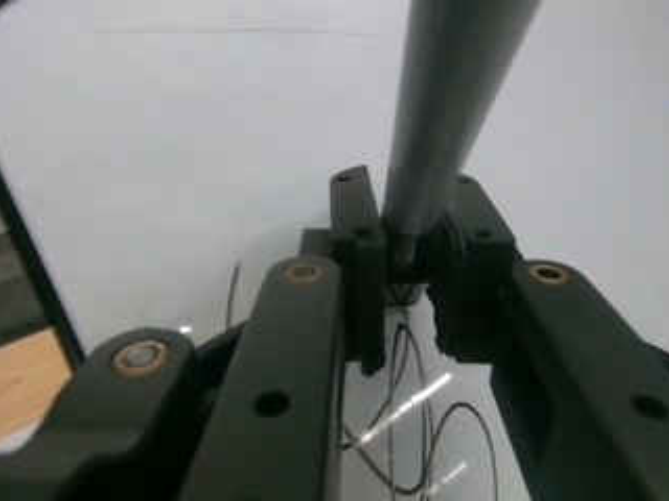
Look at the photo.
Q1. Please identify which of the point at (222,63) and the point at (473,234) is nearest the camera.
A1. point at (473,234)

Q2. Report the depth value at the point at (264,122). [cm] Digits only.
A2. 12.7

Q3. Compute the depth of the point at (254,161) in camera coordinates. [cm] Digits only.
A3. 12.4

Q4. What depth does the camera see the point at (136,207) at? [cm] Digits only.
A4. 11.2

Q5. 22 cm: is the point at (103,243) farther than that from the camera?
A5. No.

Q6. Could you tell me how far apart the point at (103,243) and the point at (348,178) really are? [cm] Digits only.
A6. 6.1

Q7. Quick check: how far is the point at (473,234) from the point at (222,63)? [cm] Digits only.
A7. 8.5

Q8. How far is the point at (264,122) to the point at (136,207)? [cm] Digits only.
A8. 4.1

